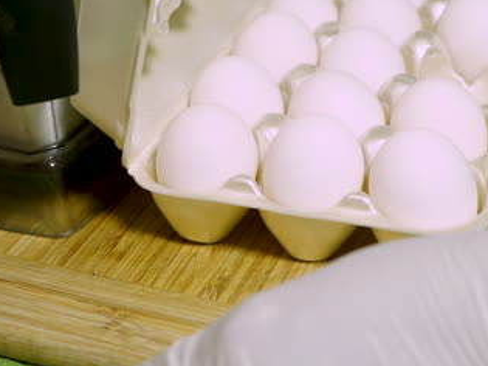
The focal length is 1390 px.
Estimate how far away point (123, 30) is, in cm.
57.3
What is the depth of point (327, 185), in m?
0.56
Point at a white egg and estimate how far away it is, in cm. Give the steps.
Pixel: (423, 182)
Endpoints: (377, 154), (476, 213)
Size in pixels = sqrt((476 - 377)^2 + (213 - 154)^2) = 115 px
True size ≈ 4.6 cm
Depth = focal length * true size / size in pixels = 1390 * 4.6 / 115 = 55.6 cm
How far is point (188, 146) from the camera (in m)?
0.57
